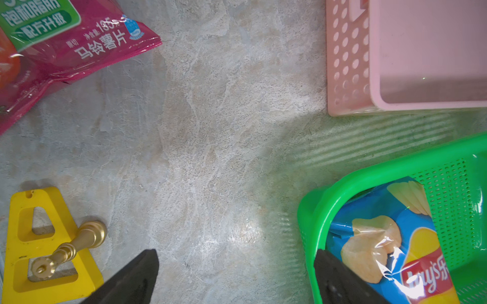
Which side of the image centre is crowded by the brass fitting near (74,247), right or left?
left

If I poke the brass fitting near (74,247) on its right side, will it slide toward the centre of the photo?
no

